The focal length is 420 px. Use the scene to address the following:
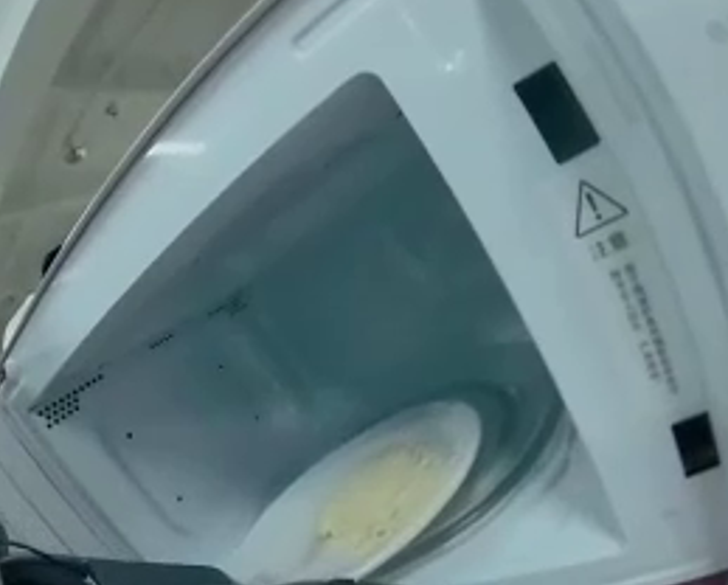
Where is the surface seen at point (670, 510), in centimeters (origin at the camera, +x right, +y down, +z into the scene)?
(9.7, 6.3, 10.4)

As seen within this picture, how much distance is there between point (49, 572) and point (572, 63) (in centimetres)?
21.1

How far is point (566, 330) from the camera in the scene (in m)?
0.105

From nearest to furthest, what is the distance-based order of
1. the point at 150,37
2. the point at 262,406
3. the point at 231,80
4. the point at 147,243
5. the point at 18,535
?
the point at 231,80 < the point at 147,243 < the point at 18,535 < the point at 262,406 < the point at 150,37

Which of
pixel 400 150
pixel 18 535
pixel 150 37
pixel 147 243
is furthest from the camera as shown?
pixel 150 37

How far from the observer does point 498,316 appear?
1.202 feet

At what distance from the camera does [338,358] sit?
43.3 centimetres

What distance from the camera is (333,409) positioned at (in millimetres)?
438

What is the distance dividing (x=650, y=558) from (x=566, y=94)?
14.4 centimetres

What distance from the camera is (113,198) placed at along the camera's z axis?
14.5cm

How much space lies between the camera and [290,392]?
44.0 centimetres

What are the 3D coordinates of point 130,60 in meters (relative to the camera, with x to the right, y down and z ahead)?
(-1.478, -1.560, 2.462)

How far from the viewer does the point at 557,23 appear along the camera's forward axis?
85mm

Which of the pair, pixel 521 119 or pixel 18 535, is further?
pixel 18 535

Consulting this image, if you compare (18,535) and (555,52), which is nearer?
(555,52)

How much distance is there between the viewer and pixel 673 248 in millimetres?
86

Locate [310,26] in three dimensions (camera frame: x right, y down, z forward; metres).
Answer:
(-0.014, -0.071, 0.107)

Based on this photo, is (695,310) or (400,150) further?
(400,150)

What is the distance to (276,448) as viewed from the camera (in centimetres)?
38.7

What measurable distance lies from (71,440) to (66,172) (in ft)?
11.370

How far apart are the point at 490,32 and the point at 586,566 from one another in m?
0.167

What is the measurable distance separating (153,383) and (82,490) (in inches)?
4.29

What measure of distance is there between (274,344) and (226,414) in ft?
0.338
